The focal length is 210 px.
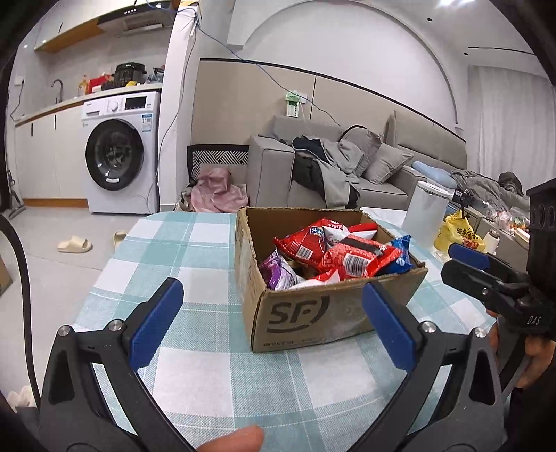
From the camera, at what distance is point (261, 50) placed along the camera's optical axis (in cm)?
146.1

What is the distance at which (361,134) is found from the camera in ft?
4.81

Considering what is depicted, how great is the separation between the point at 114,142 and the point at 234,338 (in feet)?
4.96

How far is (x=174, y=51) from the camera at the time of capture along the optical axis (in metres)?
0.92

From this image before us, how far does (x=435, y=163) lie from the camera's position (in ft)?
6.78

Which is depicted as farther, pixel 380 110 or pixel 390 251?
pixel 380 110

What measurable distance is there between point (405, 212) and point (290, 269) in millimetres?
1025

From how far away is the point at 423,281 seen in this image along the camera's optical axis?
1.092ft

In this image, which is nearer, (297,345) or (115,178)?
(297,345)

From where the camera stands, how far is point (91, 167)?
40.55 inches

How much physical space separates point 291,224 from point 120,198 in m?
1.42

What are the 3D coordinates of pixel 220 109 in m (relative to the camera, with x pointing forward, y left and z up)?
(1.625, 0.441, 0.925)

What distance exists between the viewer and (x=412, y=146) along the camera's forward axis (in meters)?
1.93

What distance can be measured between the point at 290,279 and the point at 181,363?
149mm

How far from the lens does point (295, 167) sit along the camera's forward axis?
1.20 meters

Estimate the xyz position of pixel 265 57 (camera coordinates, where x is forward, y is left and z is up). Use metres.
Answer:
(1.496, 0.057, 1.403)

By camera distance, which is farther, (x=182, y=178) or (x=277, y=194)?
(x=182, y=178)

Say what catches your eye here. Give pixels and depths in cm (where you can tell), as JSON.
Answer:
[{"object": "yellow bag", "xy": [459, 236]}, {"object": "washing machine", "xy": [120, 153], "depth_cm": 116.3}, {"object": "grey sofa", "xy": [379, 194], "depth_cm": 137.7}, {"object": "teal checked tablecloth", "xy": [195, 375], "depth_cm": 15.9}, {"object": "brown cardboard box", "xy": [292, 312], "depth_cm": 16.7}, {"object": "white cylindrical container", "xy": [426, 209], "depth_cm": 56.5}]
